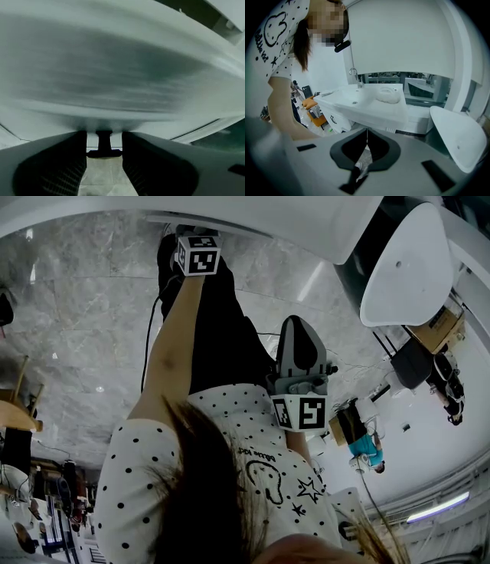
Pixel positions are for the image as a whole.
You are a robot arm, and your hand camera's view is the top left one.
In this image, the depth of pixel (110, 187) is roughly 52.5 centimeters.
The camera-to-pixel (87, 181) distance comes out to 49.9 centimeters.
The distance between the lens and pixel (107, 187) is 52.0 centimeters.
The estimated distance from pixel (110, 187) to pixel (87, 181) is 10.3 centimeters.
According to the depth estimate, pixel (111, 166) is 57.2 centimeters from the camera.
